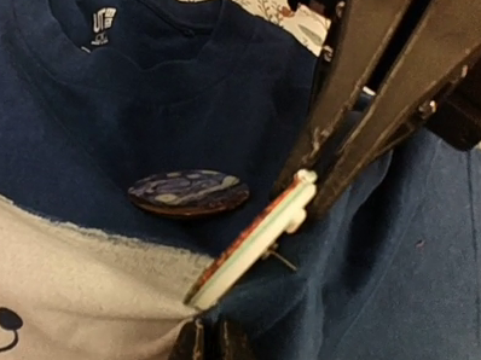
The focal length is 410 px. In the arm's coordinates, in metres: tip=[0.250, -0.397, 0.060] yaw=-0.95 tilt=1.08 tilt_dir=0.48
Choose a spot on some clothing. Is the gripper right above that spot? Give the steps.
Clothing: at (11, 80)
Where the gripper would land: (211, 336)
Gap right in the picture: about -0.086 m
Gap up in the picture: about 0.112 m
Picture right, in the arm's axes = (cos(yaw), sin(yaw)) = (cos(-0.95), sin(-0.95)) = (0.582, -0.813)
Picture up, in the arm's axes = (-sin(yaw), cos(yaw)) = (0.813, 0.582)
Move = gap right * picture right + gap up * picture up = -0.086 * (0.582, -0.813) + 0.112 * (0.813, 0.582) = (0.041, 0.135) m
Target = tip + move = (0.250, -0.397) + (0.041, 0.135) = (0.291, -0.262) m
Distance to move = sqrt(0.041^2 + 0.135^2) = 0.141 m
Lined up (within 0.02 m)? 0.141 >= 0.02, so no
